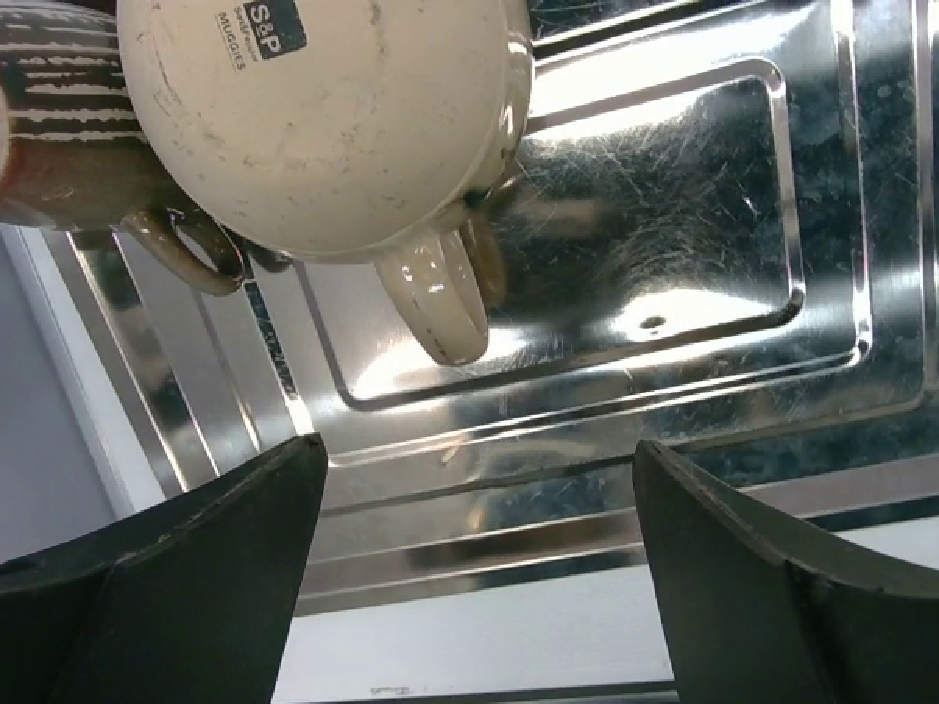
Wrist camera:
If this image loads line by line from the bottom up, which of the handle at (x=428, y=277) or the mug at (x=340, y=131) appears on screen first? the handle
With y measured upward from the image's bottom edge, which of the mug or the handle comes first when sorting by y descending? the mug
